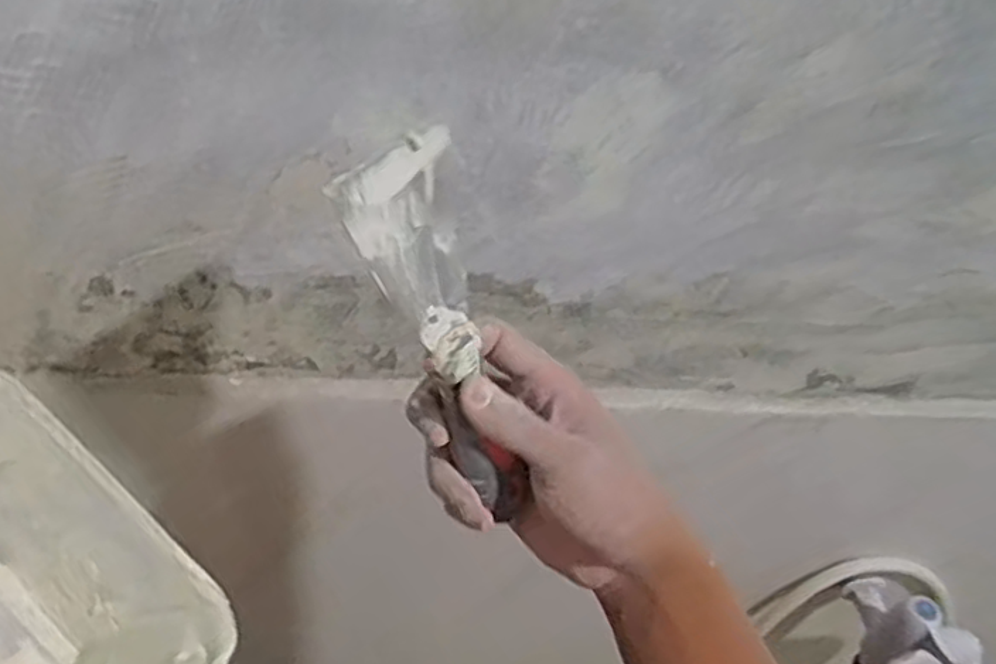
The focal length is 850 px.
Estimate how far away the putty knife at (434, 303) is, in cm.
38.4
